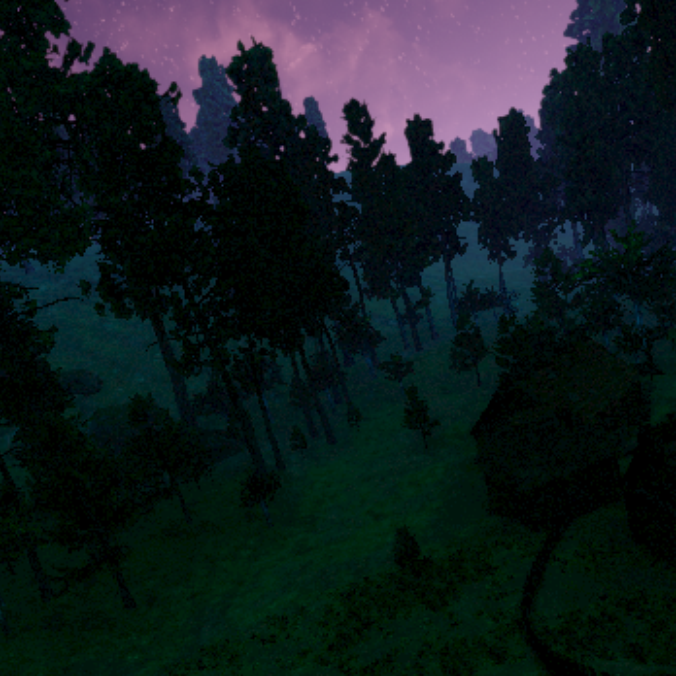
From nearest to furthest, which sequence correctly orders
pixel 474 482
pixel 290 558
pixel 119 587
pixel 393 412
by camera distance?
pixel 119 587, pixel 290 558, pixel 474 482, pixel 393 412

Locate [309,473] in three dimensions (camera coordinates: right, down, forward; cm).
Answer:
(-269, 1354, 5925)

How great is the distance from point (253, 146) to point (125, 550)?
38.0 meters

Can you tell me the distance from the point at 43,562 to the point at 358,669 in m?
34.5

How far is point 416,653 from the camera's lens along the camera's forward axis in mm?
27619

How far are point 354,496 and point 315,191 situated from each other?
145 feet

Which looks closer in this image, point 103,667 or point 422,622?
point 422,622

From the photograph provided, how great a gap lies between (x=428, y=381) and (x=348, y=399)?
11.4 m

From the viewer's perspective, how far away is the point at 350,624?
32016mm

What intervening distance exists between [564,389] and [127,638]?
35.3 metres

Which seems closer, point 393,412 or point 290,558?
point 290,558

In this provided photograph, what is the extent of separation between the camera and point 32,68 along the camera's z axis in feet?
207

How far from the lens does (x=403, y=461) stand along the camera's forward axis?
5665cm

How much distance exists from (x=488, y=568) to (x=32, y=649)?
28.4 m

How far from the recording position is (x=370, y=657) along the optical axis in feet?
93.4

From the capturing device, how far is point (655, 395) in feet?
179

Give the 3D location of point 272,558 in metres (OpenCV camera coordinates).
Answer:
(-4.78, 16.50, 43.95)

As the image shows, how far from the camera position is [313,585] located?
37665 mm

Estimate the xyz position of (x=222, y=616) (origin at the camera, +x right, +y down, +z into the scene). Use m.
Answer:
(-7.33, 17.83, 37.23)

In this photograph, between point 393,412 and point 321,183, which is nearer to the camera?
point 393,412

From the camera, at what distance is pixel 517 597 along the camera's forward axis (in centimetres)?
2957

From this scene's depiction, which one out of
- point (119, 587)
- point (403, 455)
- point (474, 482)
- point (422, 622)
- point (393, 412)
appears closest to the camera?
point (422, 622)

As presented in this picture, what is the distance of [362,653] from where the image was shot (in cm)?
2900
